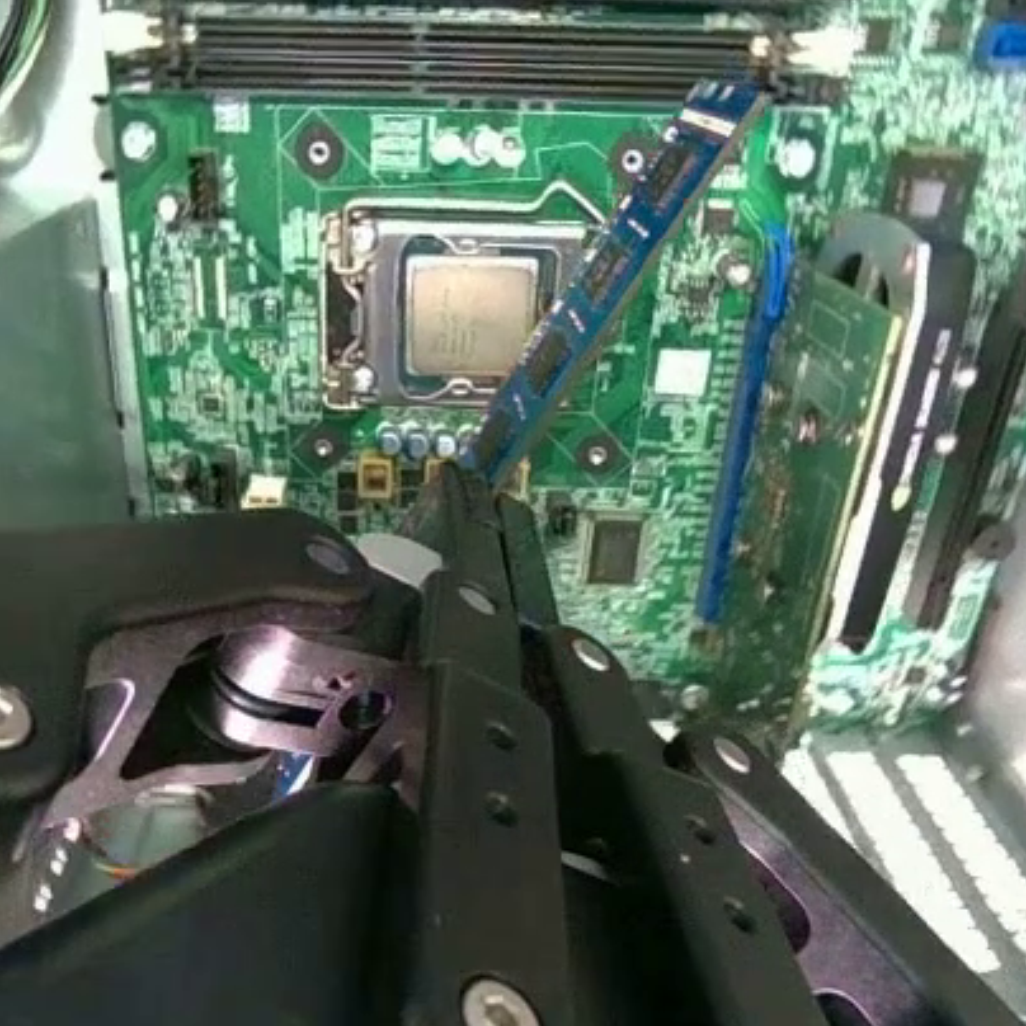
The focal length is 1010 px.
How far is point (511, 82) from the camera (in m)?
0.230
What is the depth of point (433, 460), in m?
0.271
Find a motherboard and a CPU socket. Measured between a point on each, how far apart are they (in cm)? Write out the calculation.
Motherboard: at (773, 478), depth ≈ 24.3 cm
CPU socket: at (435, 298), depth ≈ 25.1 cm
Gap in the image plane ≈ 9.3 cm
Depth gap = 25.1 - 24.3 = 0.8 cm
Straight-line distance = √(gap in the image plane² + depth gap²) = √(9.3² + 0.8²) = 9.3 cm
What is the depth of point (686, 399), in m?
0.268
